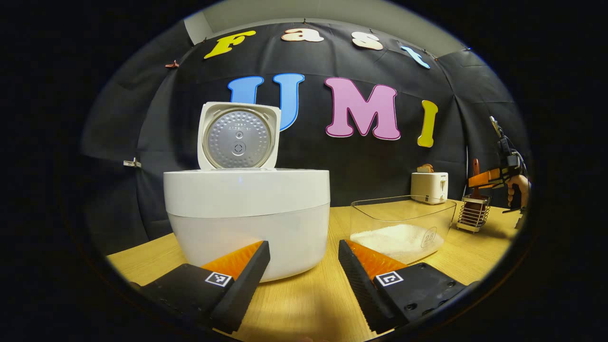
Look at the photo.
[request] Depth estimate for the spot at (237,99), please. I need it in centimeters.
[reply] 50.7
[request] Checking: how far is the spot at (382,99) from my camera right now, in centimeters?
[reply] 52.2
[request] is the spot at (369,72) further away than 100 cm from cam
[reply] nope
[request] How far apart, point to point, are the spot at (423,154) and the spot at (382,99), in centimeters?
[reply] 38.7
